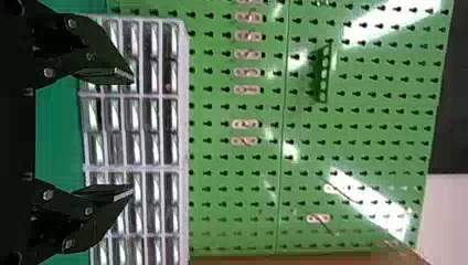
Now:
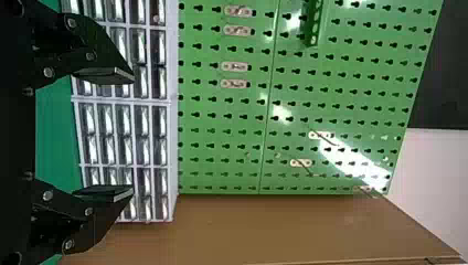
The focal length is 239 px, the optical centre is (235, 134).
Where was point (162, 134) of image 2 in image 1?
[174, 200]
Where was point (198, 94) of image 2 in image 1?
[209, 153]
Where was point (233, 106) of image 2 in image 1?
[245, 163]
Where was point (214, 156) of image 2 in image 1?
[227, 215]
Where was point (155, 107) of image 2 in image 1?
[166, 173]
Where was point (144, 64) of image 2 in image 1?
[156, 131]
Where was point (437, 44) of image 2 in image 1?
[445, 90]
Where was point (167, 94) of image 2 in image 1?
[179, 159]
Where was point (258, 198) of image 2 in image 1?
[275, 259]
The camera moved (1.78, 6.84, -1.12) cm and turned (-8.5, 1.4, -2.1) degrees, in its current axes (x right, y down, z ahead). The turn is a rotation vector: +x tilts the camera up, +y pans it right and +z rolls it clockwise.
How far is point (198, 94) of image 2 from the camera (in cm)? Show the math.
Match in image 1: (209, 153)
Lens distortion: small
Without the rotation = (209, 153) rotated by (8.5, -1.4, 2.1) degrees = (203, 116)
Disparity in y = 116 - 94 = 22 px
Pixels from centre = 116 - 134 = -18 px
Depth = (focal length * move down - pixels from centre * move ahead) / disparity = (239 * 6.84 - (-18) * (-1.12)) / 22 = (1634.76 - 20.16) / 22 = 1614.6 / 22 = 73.4 cm
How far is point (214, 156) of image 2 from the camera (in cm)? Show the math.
Match in image 1: (227, 215)
Lens distortion: small
Without the rotation = (227, 215) rotated by (8.5, -1.4, 2.1) degrees = (219, 177)
Disparity in y = 177 - 156 = 21 px
Pixels from centre = 177 - 134 = 43 px
Depth = (focal length * move down - pixels from centre * move ahead) / disparity = (239 * 6.84 - 43 * (-1.12)) / 21 = (1634.76 - (-48.16)) / 21 = 1682.92 / 21 = 80.1 cm
